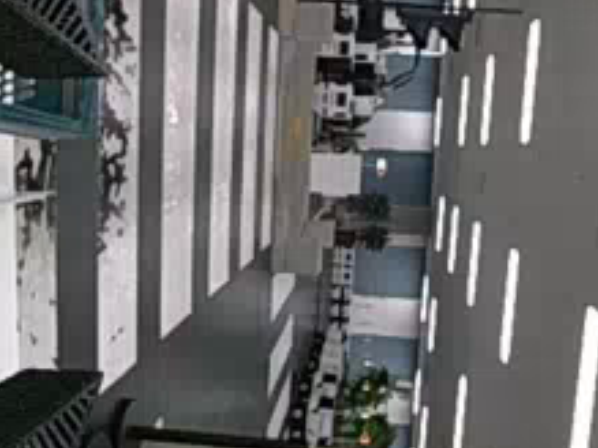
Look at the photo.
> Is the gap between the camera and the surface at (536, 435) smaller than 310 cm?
no
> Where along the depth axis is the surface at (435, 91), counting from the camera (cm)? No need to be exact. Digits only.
1325
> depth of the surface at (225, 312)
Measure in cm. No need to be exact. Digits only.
469
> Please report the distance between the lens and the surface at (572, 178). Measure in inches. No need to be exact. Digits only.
184
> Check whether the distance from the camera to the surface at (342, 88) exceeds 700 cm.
yes
